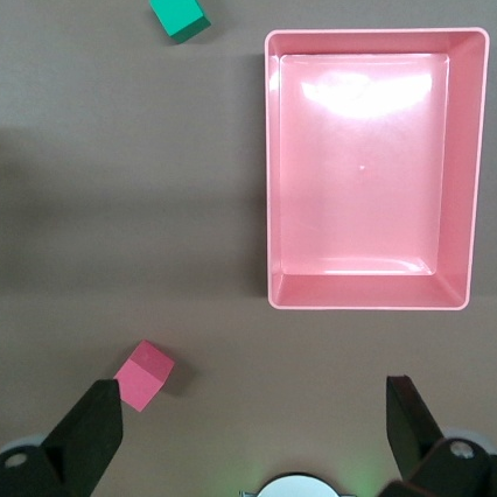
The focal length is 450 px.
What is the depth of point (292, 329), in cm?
66.4
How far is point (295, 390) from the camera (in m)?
0.685
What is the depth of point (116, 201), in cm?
63.5
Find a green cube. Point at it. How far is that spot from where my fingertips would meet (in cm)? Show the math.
Where the fingertips would meet: pixel (253, 383), depth: about 16.4 cm
Green cube: pixel (176, 6), depth: about 52.9 cm
Ahead = object depth - fingertip depth = 52.9 - 16.4 = 36.5 cm
Right of the fingertips: about -11.5 cm
Down from the fingertips: about -31.0 cm
Straight-line distance = sqrt(ahead^2 + right^2 + down^2) = sqrt(36.5^2 + (-11.5)^2 + (-31.0)^2) = 49.2 cm
